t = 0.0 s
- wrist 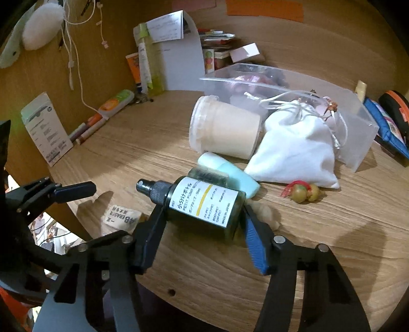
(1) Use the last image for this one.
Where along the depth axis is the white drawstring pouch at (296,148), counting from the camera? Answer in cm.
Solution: 11.8 centimetres
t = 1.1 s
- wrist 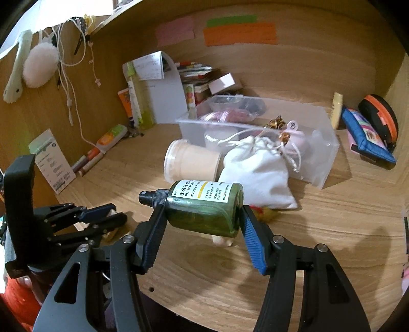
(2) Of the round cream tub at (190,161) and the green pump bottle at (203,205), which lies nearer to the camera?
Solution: the green pump bottle
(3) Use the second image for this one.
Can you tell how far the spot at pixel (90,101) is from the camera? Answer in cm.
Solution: 33.6 centimetres
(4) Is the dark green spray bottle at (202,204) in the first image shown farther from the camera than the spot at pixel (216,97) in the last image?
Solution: no
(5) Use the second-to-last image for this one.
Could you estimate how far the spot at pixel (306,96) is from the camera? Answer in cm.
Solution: 13.5 centimetres
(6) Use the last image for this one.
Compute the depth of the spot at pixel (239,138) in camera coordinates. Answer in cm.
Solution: 22.0 centimetres
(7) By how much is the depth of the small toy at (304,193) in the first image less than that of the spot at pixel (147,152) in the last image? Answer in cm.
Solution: 21.5 centimetres
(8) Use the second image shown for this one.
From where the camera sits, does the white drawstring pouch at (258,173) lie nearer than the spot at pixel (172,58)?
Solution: yes
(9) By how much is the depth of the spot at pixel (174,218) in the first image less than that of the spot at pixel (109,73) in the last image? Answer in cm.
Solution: 24.5 centimetres
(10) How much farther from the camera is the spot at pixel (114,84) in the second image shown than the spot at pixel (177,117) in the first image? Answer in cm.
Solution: 11.8 centimetres
